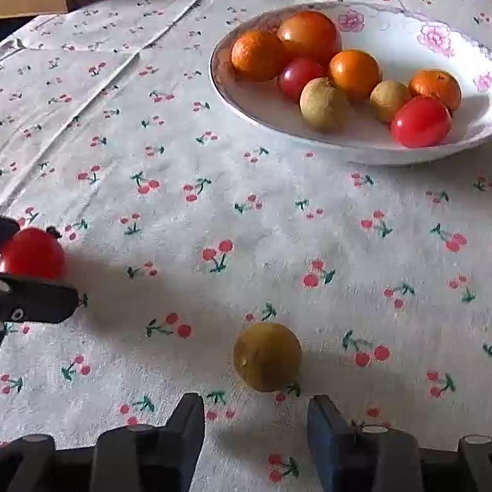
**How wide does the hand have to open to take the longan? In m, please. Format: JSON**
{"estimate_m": 0.024}

